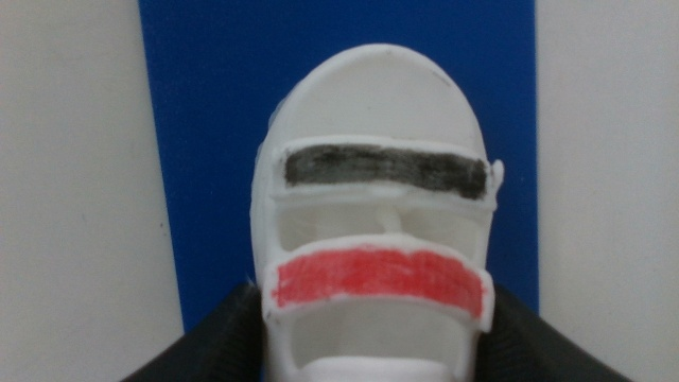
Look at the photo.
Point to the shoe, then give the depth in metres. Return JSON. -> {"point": [377, 224], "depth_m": 0.092}
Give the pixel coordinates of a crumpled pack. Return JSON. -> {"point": null}
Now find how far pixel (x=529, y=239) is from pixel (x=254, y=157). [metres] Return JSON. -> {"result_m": 0.080}
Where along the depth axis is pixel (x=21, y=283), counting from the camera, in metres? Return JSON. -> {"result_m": 0.118}
